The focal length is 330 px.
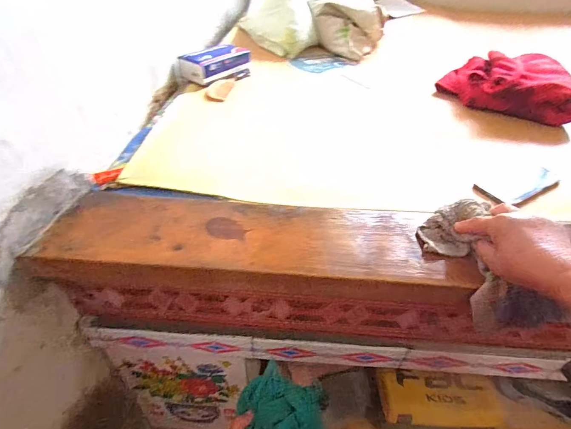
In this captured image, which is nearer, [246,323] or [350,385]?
[246,323]

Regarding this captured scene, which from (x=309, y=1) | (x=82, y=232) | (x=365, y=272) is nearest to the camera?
(x=365, y=272)

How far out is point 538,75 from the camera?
2.548 feet

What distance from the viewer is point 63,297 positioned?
495 millimetres

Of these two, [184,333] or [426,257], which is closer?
[426,257]

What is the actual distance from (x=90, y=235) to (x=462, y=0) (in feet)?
8.08

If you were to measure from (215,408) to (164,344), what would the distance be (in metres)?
0.29

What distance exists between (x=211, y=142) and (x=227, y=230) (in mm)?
332

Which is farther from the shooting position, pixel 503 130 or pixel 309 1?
pixel 309 1

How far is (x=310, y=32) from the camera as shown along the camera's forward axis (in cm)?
113.8

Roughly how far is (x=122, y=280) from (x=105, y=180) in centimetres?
18.6

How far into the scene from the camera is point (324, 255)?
0.42 m

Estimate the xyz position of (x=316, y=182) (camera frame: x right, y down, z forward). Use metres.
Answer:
(0.074, -0.075, 0.780)

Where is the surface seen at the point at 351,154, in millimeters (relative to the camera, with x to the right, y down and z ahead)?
(163, -147, 817)

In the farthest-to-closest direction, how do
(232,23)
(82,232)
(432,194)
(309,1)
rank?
(232,23)
(309,1)
(432,194)
(82,232)

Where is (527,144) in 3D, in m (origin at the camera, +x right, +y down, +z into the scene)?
(0.548, -0.157, 0.736)

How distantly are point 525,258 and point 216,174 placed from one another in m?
0.54

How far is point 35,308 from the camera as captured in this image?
17.49 inches

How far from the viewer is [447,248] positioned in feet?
1.38

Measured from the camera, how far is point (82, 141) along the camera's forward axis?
1.727 feet

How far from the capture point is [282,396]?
41.9cm

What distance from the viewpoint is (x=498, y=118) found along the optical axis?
31.63 inches

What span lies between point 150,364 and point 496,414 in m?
0.85
